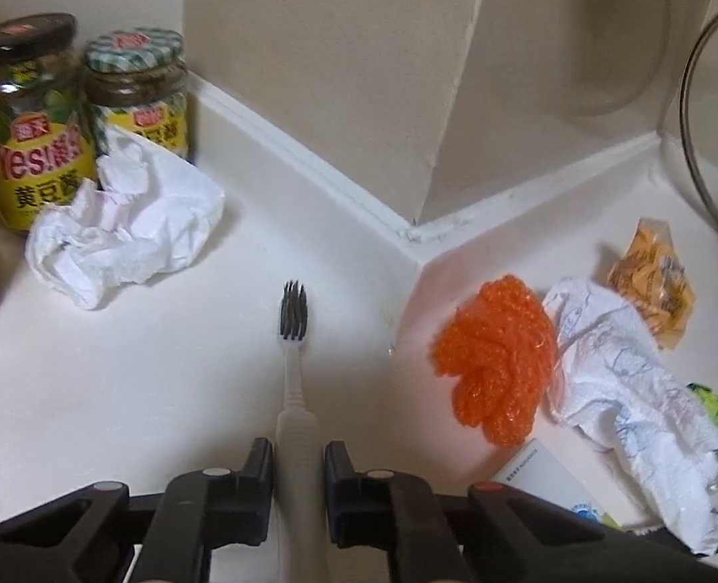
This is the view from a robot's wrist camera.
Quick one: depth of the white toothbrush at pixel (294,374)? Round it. approx. 9 in
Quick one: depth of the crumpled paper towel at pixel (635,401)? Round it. approx. 8 in
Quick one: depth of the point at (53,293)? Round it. approx. 9 in
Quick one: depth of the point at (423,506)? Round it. approx. 3 in
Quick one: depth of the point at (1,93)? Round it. approx. 7 in
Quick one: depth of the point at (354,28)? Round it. approx. 8 in
